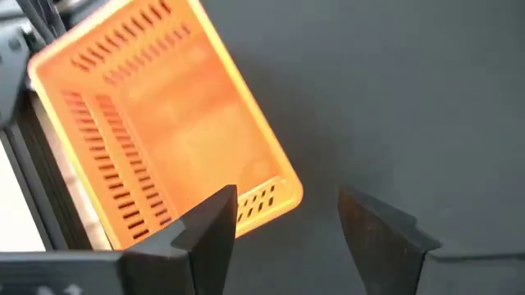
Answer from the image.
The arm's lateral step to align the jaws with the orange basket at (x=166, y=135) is 3.6 inches to the left.
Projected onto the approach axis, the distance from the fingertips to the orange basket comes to 4.3 inches.
